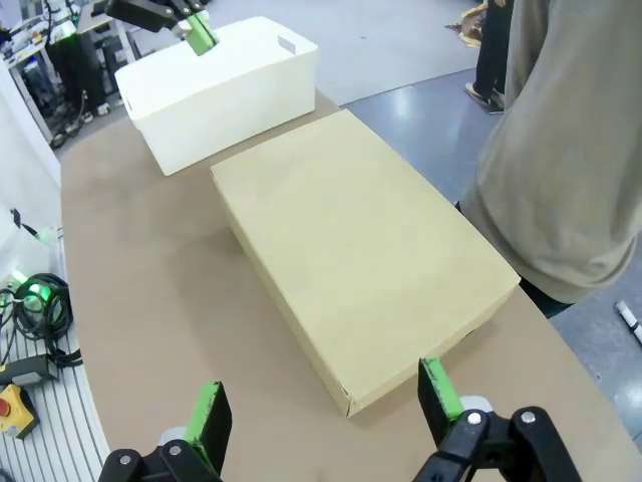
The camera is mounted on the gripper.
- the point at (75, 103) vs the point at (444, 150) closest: the point at (444, 150)
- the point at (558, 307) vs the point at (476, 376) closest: the point at (476, 376)
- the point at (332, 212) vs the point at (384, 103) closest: the point at (332, 212)
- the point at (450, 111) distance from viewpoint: 2.34 meters
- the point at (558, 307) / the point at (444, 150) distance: 1.68 meters
